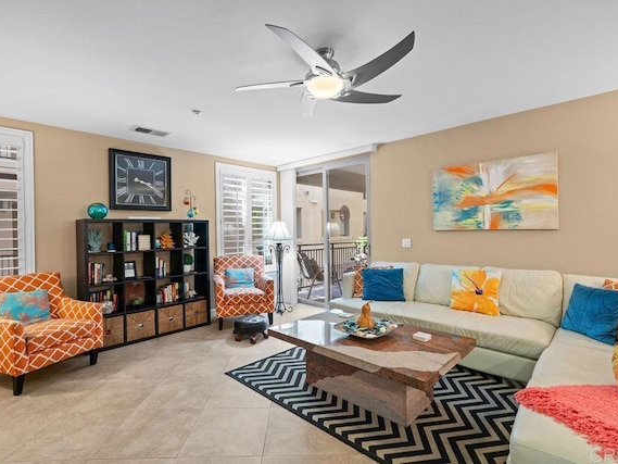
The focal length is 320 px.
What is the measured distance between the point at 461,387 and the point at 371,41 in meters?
2.74

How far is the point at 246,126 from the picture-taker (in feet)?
12.3

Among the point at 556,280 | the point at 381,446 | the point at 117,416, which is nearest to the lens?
the point at 381,446

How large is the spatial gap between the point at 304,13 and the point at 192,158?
349 cm

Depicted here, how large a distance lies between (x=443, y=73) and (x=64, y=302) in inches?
164

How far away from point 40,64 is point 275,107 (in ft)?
5.98

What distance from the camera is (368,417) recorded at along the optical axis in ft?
7.53

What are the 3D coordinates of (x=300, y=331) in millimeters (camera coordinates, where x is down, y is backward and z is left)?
(834, -2699, 73)

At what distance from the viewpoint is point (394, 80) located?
266 centimetres

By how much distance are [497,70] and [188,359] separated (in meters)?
3.85

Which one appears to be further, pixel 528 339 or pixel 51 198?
pixel 51 198

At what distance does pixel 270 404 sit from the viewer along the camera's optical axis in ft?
8.21

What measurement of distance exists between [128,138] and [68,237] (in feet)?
4.62

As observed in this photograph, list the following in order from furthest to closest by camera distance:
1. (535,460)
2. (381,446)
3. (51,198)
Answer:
(51,198) > (381,446) > (535,460)

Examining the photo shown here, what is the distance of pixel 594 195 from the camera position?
9.92ft

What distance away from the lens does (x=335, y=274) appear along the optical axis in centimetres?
545

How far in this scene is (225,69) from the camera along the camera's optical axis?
2436 mm

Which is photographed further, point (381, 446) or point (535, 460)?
point (381, 446)

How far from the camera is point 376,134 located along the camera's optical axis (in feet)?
13.5

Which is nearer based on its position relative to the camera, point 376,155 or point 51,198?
point 51,198

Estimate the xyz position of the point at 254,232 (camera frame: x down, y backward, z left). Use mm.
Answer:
(0, -5553, 934)

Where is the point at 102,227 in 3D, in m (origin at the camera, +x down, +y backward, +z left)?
(-0.05, -4.01, 2.56)

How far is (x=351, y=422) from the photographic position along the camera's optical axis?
225 centimetres
